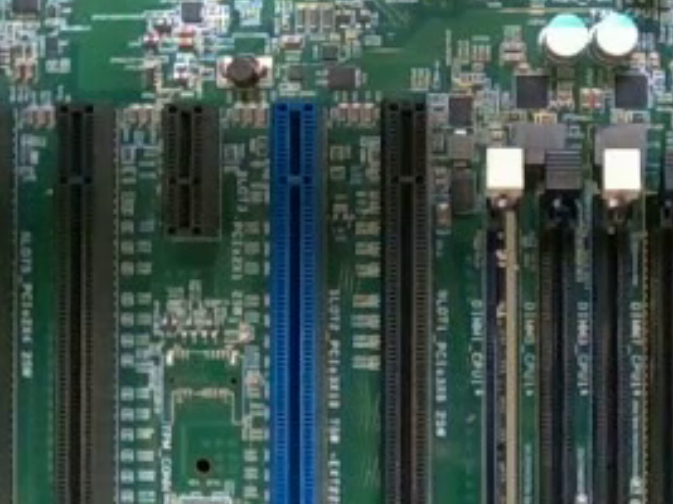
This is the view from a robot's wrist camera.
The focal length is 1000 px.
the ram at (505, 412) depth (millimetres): 185
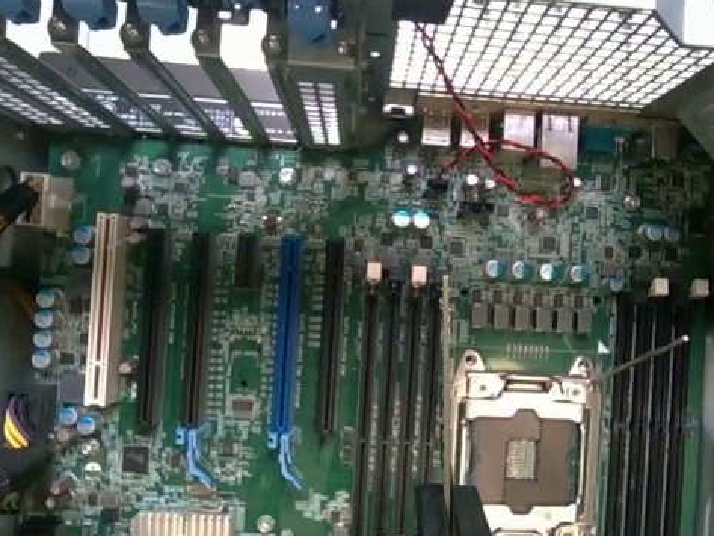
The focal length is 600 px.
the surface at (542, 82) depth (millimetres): 231
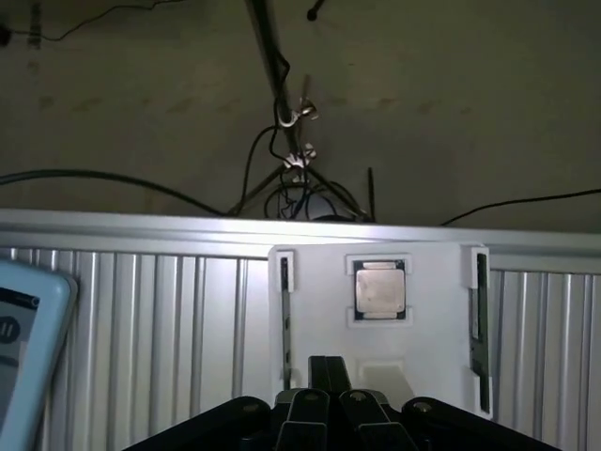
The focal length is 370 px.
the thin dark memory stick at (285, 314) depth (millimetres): 320
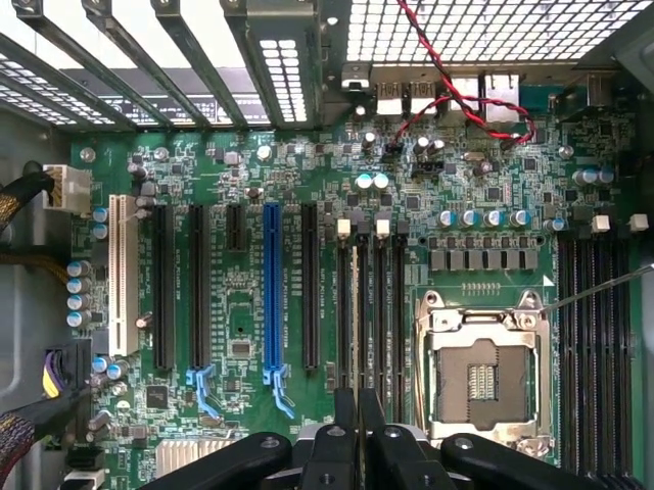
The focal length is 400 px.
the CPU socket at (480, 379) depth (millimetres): 224
